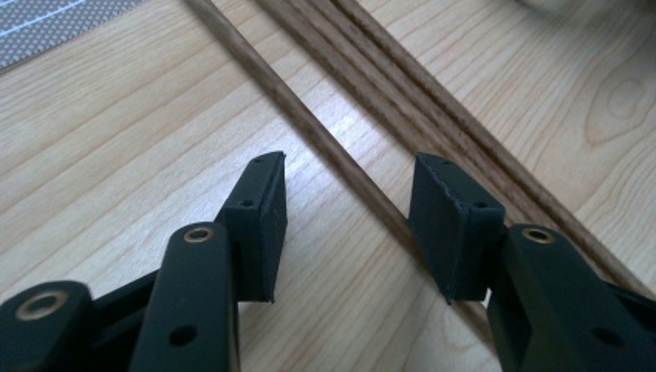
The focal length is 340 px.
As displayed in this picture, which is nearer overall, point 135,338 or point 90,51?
point 135,338

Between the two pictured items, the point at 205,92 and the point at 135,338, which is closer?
the point at 135,338

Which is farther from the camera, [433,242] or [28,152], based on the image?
[28,152]

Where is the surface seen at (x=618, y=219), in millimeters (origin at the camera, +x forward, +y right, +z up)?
(124, 108, -12)

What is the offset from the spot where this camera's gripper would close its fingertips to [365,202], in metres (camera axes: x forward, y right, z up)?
(0.002, 0.003, 0.002)

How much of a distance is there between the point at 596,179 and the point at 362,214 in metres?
0.094

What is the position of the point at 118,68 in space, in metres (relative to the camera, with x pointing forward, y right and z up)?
(0.120, -0.075, 0.042)

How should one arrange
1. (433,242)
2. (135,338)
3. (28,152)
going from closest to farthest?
1. (135,338)
2. (433,242)
3. (28,152)

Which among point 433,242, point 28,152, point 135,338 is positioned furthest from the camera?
point 28,152

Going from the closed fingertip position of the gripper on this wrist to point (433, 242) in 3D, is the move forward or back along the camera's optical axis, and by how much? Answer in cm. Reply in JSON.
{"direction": "back", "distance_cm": 2.8}

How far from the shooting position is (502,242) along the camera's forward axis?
0.073m

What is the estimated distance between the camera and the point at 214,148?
0.376 ft

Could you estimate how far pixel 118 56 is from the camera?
0.397ft

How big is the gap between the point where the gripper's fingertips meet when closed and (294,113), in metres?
0.041

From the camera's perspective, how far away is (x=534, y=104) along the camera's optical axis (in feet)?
0.446

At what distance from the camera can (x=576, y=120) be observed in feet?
0.446

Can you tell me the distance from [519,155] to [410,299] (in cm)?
7.0

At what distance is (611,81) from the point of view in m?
0.144

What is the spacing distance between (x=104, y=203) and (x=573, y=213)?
161 mm

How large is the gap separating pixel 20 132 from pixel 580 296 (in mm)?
156

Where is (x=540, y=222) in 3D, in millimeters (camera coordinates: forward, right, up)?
(116, 74, -13)

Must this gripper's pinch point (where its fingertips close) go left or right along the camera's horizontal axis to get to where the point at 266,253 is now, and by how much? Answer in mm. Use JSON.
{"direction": "left", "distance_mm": 24}

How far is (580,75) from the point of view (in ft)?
0.472

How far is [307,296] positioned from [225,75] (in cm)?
8.4

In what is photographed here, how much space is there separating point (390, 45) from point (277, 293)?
101 millimetres

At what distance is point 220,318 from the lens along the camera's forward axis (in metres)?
0.052

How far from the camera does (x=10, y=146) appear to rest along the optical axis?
0.107 metres
